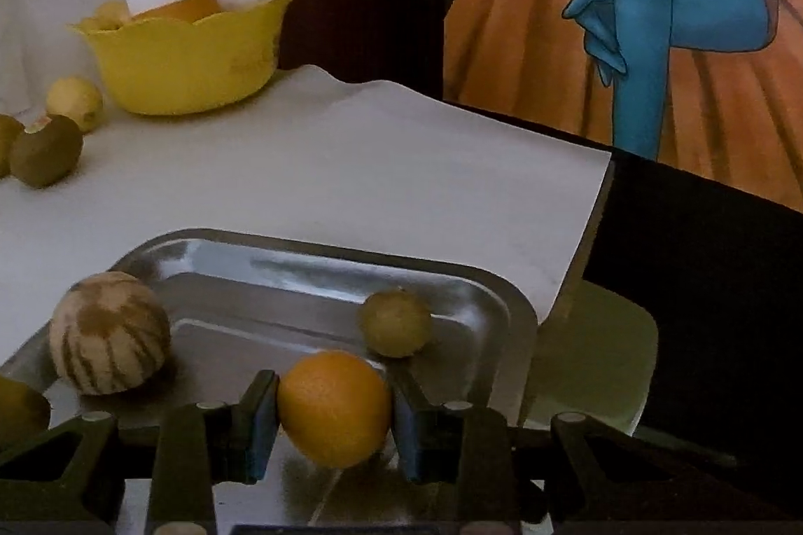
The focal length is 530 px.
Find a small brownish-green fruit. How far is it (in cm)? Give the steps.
Location: (396, 324)
Opposite edges: (359, 323), (432, 323)
Size in pixels = 432 - 359 = 73 px
Real size ≈ 2.7 cm
Distance from the camera = focal length · real size / size in pixels = 530 · 2.7 / 73 = 19.6 cm
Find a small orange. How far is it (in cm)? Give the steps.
Location: (334, 403)
Opposite edges: (302, 358), (368, 457)
Size in pixels = √((368 - 302)² + (457 - 358)²) = 119 px
Real size ≈ 3.1 cm
Distance from the camera = focal length · real size / size in pixels = 530 · 3.1 / 119 = 13.8 cm
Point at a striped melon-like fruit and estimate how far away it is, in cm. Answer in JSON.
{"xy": [108, 330], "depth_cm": 18.1}
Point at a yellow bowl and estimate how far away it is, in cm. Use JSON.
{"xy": [159, 65], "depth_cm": 38.5}
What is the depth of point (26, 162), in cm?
33.5
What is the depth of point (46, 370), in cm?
20.5
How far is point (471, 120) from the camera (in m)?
0.422
